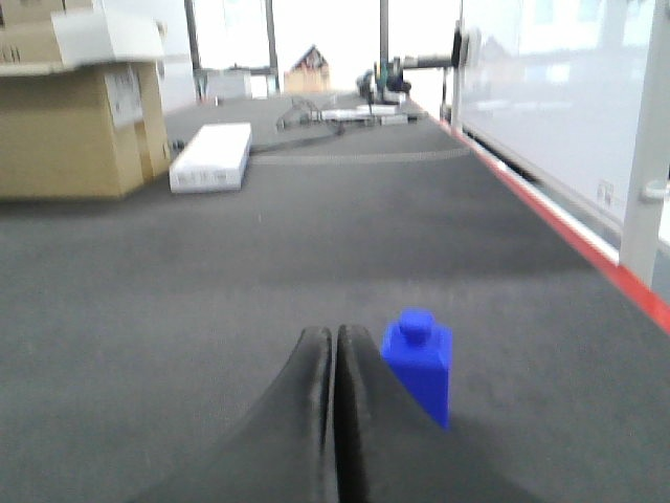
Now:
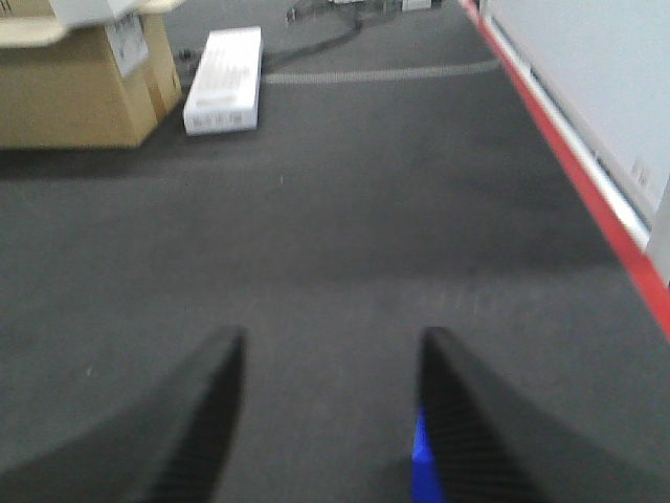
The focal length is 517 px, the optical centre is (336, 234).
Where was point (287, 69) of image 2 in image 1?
[273, 154]
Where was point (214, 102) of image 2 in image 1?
[200, 163]
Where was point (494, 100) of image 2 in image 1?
[466, 172]
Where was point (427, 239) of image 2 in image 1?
[402, 254]
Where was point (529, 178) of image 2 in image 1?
[501, 217]
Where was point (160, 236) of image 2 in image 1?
[131, 253]
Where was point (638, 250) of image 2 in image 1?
[611, 263]
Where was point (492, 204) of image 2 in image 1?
[466, 233]
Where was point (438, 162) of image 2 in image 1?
[413, 208]
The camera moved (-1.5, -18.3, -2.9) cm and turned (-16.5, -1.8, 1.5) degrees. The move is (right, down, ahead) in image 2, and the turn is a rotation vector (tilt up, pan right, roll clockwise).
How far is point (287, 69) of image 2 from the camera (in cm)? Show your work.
Match in image 1: (273, 154)
Lens distortion: small
With the camera's turn undone = (273, 154) rotated by (16.5, 1.8, -1.5) degrees = (280, -8)
Shift in y = -8 - 69 = -77 px
Pixels from centre = -8 - 234 = -242 px
Depth = (focal length * move down - pixels from centre * move ahead) / shift = (517 * (-18.3) - (-242) * (-2.9)) / (-77) = (-9461.1 - 701.8) / (-77) = -10162.9 / (-77) = 132.0 cm
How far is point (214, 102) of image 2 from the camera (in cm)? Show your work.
Match in image 1: (200, 163)
Lens distortion: small
With the camera's turn undone = (200, 163) rotated by (16.5, 1.8, -1.5) degrees = (202, 6)
Shift in y = 6 - 102 = -96 px
Pixels from centre = 6 - 234 = -228 px
Depth = (focal length * move down - pixels from centre * move ahead) / shift = (517 * (-18.3) - (-228) * (-2.9)) / (-96) = (-9461.1 - 661.2) / (-96) = -10122.3 / (-96) = 105.4 cm
